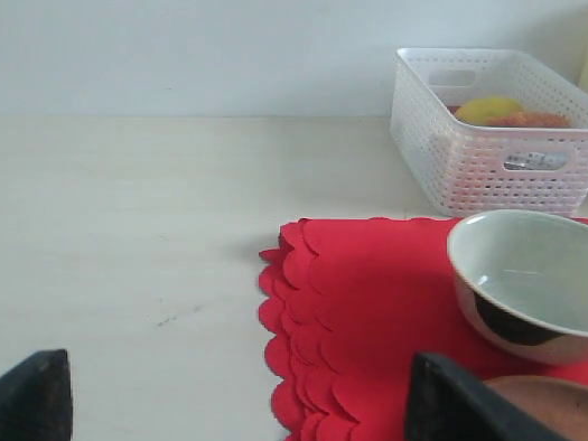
<question>Quick sanity check: is the red cloth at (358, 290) closer than 41 cm to the end effector tips? Reply YES or NO.</question>
<answer>YES</answer>
<question>The white perforated basket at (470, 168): how far in front of the fingers, along the direction the hand points?</question>
<answer>approx. 33.0 cm</answer>
<question>Teleop check — nudging the hand 42 cm forward, would it still be short of the bowl at (525, 265)? Reply YES or NO.</question>
<answer>NO</answer>
<question>How far do the fingertips need to slide left or right to match up with the white perforated basket?</question>
<answer>right 18.2 cm</answer>
